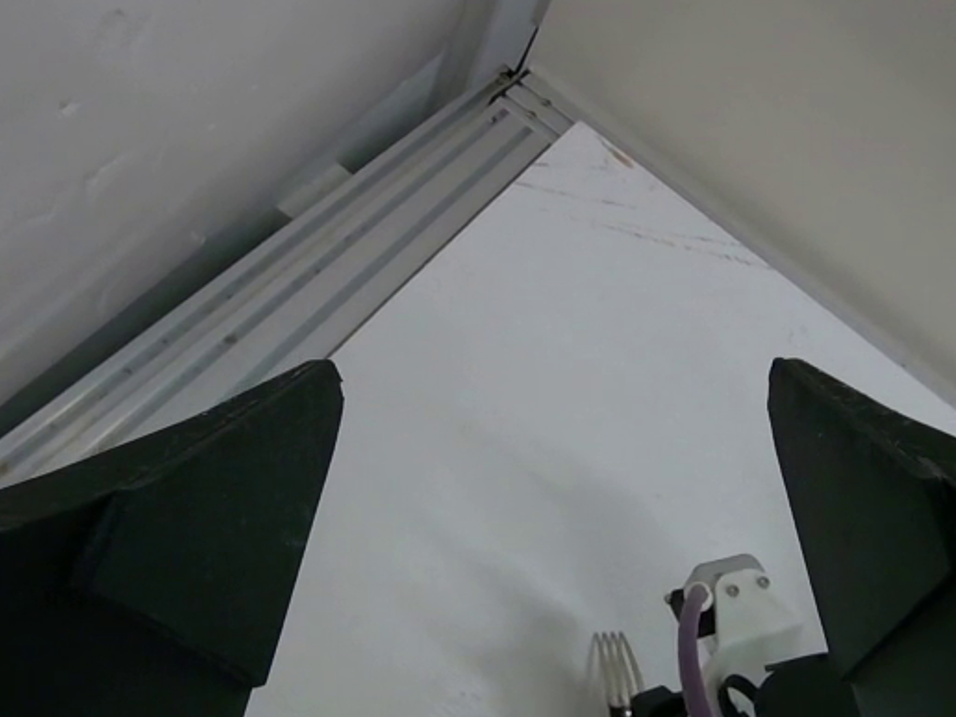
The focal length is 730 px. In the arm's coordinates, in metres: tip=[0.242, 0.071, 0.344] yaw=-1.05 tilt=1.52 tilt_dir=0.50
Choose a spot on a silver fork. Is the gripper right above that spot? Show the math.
Silver fork: at (606, 647)
Where the gripper would land: (328, 652)
Error right in the picture ~ 0.172 m
Error up in the picture ~ 0.013 m
Picture right, in the arm's axes = (cos(yaw), sin(yaw)) = (cos(-1.05), sin(-1.05)) = (0.498, -0.867)
Picture up, in the arm's axes = (-sin(yaw), cos(yaw)) = (0.867, 0.498)
Move = error right * picture right + error up * picture up = 0.172 * (0.498, -0.867) + 0.013 * (0.867, 0.498) = (0.097, -0.143) m
New position = tip + move = (0.242, 0.071) + (0.097, -0.143) = (0.339, -0.072) m
Length of the move = sqrt(0.097**2 + (-0.143)**2) = 0.173 m
Lined up (within 0.02 m)? 0.173 >= 0.02, so no
